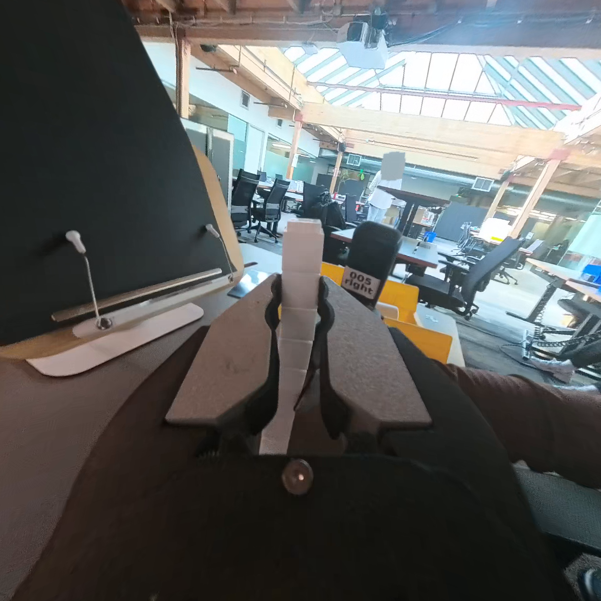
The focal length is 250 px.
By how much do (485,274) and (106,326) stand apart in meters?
2.29

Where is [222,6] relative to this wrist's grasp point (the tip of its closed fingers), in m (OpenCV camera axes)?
(-1.208, -4.550, 3.765)

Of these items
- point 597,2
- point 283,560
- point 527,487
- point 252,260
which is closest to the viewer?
point 283,560

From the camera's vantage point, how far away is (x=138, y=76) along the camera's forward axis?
1.151ft

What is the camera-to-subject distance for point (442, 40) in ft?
10.29

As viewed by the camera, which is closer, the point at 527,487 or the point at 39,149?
the point at 39,149

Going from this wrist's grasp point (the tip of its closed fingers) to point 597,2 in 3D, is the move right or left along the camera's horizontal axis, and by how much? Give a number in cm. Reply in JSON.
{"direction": "right", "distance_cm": 292.4}

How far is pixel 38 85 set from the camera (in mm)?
243

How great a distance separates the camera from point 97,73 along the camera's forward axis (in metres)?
0.30

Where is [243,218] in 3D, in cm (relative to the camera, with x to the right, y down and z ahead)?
(-69.2, -100.5, 307.2)

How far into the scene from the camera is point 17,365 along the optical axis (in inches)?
11.19

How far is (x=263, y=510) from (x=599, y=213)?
7.62 metres

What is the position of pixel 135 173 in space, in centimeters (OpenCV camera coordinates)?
(-20.3, -15.6, 30.9)

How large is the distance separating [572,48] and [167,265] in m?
4.70

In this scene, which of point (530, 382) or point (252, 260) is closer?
point (530, 382)

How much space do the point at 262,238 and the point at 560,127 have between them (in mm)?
5999

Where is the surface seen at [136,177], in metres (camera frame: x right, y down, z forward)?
(-0.202, -0.152, 0.311)

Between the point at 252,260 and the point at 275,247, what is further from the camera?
the point at 275,247

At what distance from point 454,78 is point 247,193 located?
493.7cm

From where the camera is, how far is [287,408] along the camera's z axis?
0.16m

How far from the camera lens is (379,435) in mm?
63

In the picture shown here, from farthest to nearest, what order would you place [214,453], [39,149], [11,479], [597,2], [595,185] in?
[595,185] → [597,2] → [39,149] → [11,479] → [214,453]

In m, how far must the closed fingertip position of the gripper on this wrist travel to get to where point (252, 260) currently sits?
0.68

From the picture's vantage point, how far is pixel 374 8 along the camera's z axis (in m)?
2.97

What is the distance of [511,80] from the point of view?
4.39 meters

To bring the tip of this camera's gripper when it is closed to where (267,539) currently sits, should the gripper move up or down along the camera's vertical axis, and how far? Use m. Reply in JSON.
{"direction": "down", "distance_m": 0.054}

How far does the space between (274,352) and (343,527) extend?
0.159 ft
